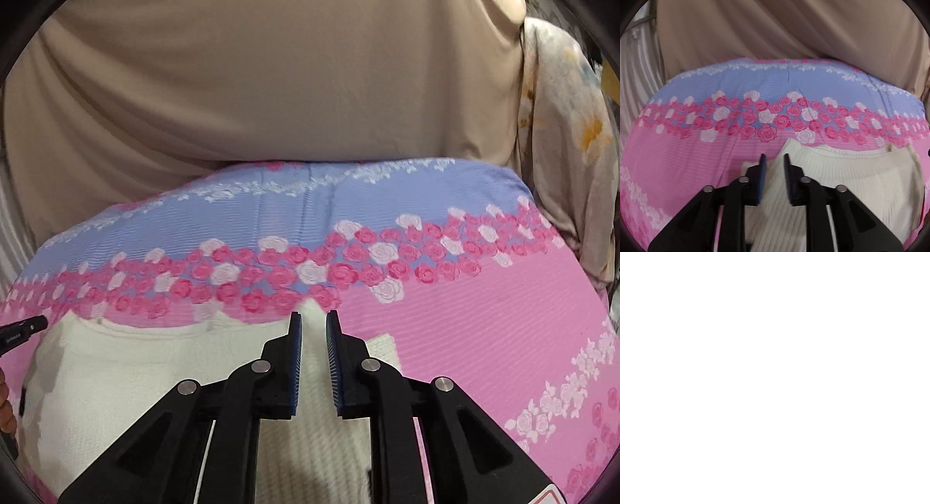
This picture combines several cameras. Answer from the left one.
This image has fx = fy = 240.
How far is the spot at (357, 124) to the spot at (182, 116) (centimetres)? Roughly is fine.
34 cm
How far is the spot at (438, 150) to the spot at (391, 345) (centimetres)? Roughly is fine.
46 cm
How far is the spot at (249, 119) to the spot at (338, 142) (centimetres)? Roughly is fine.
18 cm
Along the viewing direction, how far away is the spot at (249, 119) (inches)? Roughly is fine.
15 in
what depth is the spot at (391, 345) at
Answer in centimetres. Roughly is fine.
18 cm
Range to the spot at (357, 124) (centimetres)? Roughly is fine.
41 cm
